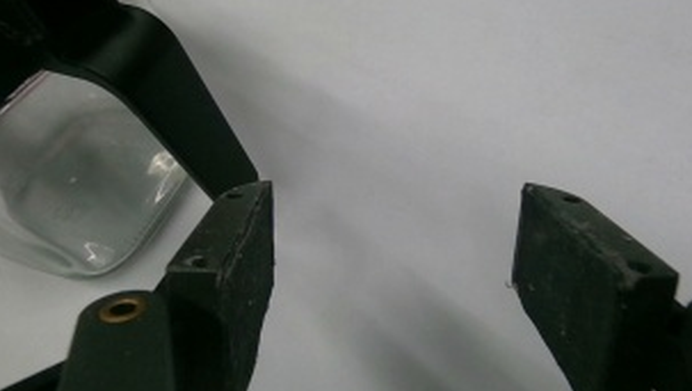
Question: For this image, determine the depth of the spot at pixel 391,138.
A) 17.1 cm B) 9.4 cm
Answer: A)

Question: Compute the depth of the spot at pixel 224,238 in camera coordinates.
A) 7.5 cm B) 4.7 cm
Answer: A)

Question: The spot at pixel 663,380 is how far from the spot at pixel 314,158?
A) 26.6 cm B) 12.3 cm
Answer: B)

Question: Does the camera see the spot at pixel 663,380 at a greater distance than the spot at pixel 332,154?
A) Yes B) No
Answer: B)

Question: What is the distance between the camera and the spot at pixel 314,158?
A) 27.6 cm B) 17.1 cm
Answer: B)

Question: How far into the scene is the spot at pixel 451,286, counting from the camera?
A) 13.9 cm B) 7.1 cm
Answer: A)

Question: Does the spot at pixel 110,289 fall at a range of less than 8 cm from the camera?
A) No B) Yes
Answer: A)

